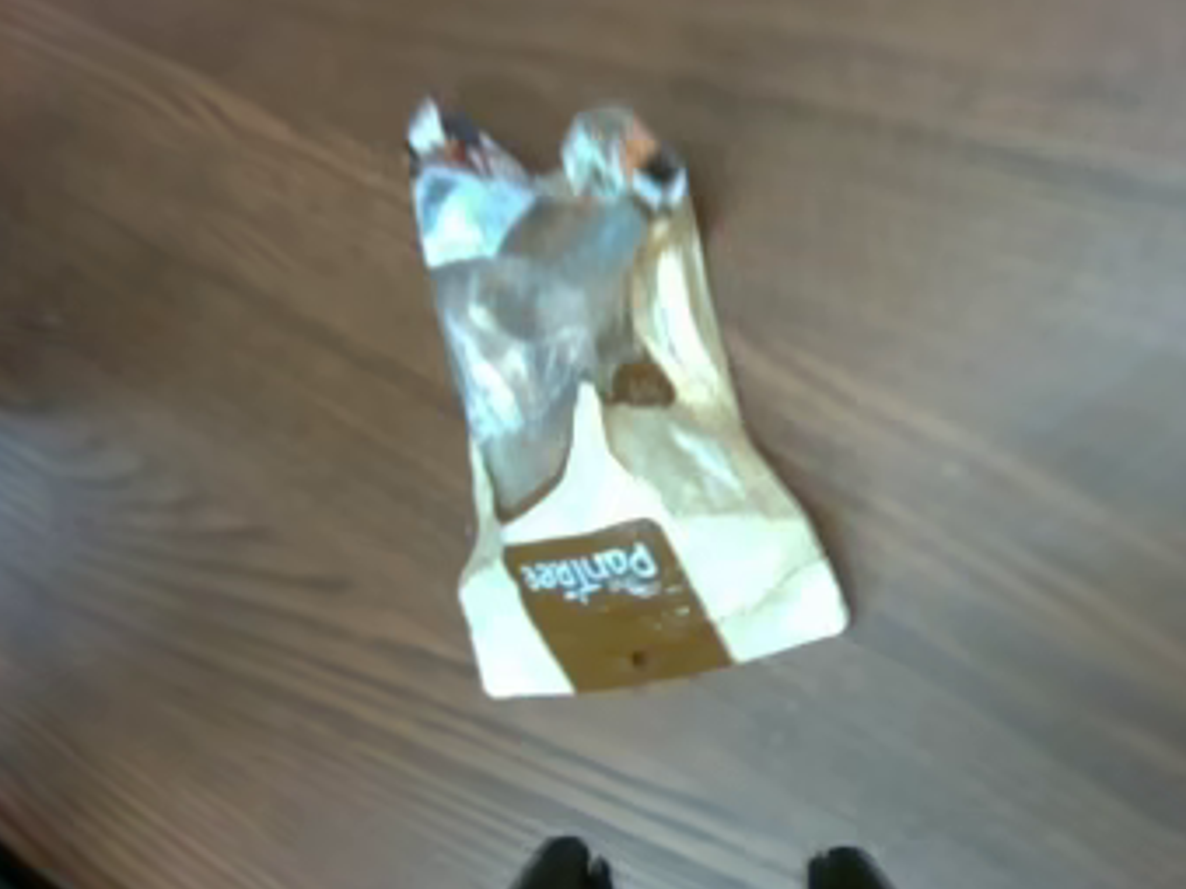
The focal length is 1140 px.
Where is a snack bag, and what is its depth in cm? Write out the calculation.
Location: (648, 572)
Edge pixels: (594, 114), (662, 677)
Size in pixels = √((662 - 594)² + (677 - 114)²) = 567 px
True size ≈ 19.6 cm
Distance from the camera = focal length × true size / size in pixels = 1140 × 19.6 / 567 = 39.4 cm
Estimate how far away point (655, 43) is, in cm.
41.6
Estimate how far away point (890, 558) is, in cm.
39.4
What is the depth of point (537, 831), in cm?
44.1
